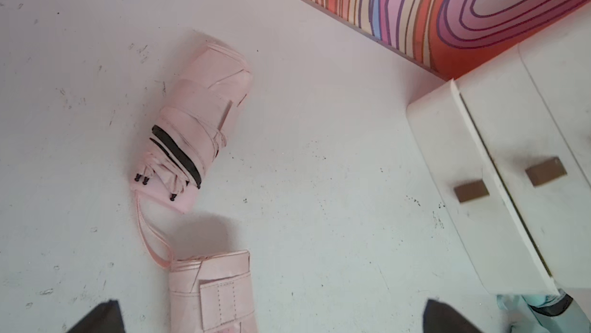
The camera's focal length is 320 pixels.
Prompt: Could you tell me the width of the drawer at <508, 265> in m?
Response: The drawer at <508, 265> measures 0.077 m across.

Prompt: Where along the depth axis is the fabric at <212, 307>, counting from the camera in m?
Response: The camera sees the fabric at <212, 307> at a depth of 0.232 m.

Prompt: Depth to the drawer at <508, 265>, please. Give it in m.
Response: The estimated depth of the drawer at <508, 265> from the camera is 0.404 m.

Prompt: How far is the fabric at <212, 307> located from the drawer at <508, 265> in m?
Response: From the fabric at <212, 307> to the drawer at <508, 265> it is 0.384 m.

